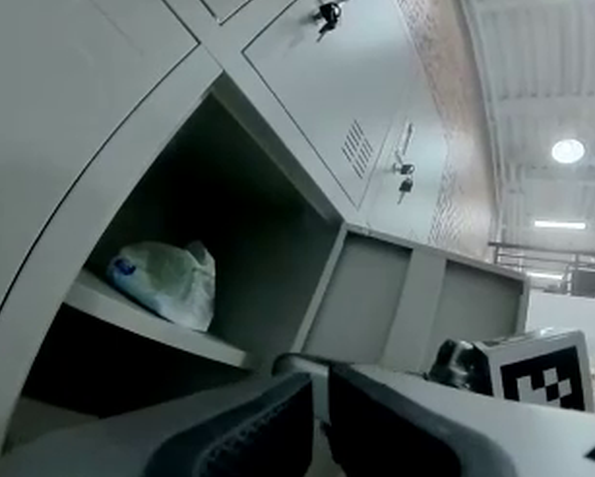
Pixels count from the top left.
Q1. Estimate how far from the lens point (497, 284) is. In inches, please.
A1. around 12.7 inches

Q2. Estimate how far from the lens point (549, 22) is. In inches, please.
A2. around 82.8 inches

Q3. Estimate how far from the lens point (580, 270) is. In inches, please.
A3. around 132.9 inches

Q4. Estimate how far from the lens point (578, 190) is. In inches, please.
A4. around 139.8 inches

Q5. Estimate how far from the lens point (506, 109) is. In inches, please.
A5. around 133.2 inches

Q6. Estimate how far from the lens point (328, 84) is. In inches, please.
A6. around 13.5 inches

